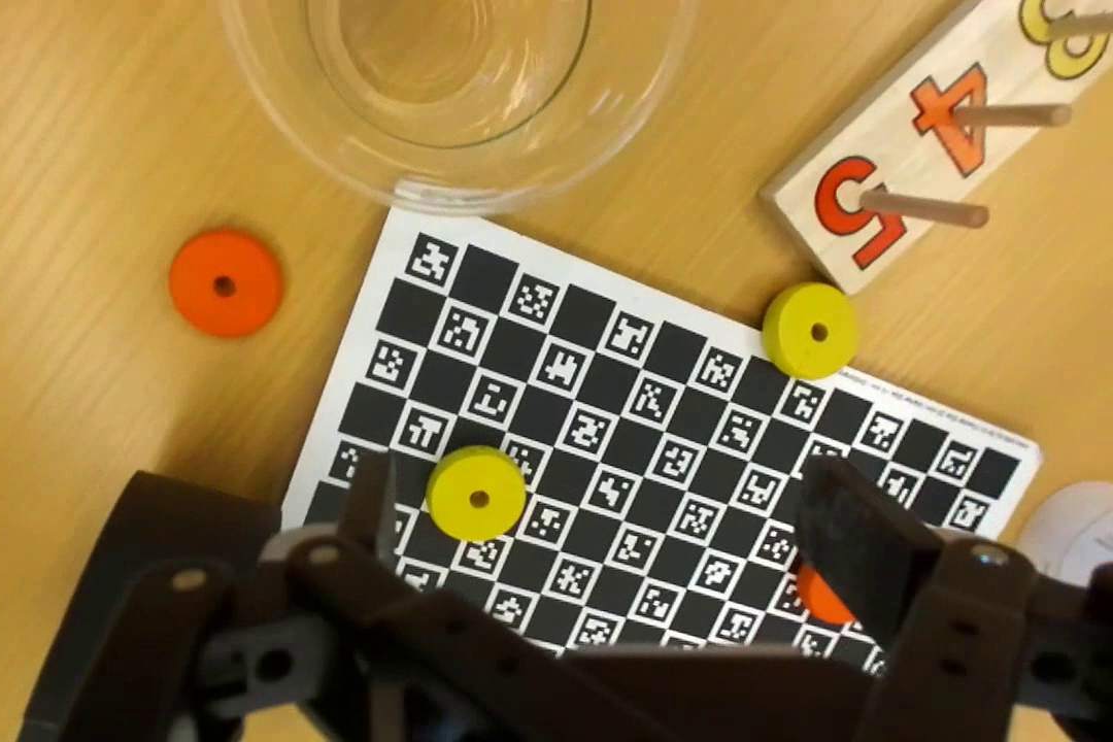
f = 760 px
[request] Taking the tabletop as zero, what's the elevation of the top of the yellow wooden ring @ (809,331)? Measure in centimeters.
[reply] 1.9cm
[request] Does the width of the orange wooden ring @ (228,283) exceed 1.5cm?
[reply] yes
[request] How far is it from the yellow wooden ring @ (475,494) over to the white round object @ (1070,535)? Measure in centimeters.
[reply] 26.8cm
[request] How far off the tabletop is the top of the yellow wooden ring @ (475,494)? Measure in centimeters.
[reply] 2.4cm
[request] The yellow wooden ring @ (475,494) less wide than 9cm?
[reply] yes
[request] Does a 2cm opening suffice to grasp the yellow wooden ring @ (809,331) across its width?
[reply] no
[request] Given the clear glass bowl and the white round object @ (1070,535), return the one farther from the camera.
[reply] the white round object
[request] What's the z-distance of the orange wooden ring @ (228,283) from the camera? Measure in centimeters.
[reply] 25.9cm
